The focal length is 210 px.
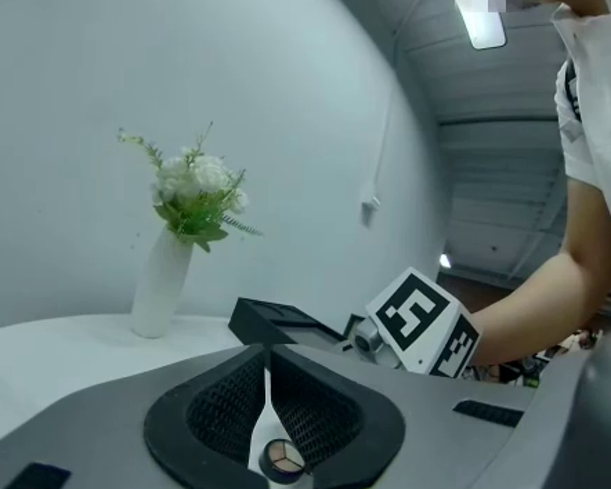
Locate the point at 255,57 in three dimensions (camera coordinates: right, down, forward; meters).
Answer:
(-0.116, -0.527, 0.456)

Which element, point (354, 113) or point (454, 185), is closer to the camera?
point (354, 113)

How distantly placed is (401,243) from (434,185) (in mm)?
849

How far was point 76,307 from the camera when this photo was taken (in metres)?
0.260

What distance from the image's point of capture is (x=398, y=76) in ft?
3.530

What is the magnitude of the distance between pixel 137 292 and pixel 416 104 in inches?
72.55

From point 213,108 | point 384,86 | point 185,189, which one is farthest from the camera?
point 384,86

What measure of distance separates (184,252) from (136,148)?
25.9 centimetres

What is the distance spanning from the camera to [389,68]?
986 mm

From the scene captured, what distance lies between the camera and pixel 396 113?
1.059 m

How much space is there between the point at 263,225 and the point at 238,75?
41.8 centimetres

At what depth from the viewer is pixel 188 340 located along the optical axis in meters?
0.323

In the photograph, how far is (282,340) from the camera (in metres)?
0.352

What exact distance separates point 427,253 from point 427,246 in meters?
0.076

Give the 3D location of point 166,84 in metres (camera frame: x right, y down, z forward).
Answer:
(-0.287, -0.358, 0.325)

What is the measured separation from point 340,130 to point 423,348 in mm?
786

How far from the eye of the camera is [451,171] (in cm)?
225.9

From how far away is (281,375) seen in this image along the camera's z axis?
9.2 cm

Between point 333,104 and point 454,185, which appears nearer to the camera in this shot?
point 333,104

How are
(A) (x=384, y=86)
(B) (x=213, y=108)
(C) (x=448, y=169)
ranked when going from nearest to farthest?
(B) (x=213, y=108), (A) (x=384, y=86), (C) (x=448, y=169)

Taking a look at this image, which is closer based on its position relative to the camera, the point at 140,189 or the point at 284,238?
the point at 140,189

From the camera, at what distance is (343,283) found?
2.982 feet

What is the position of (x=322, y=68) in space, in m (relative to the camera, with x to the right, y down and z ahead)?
(0.090, -0.636, 0.637)
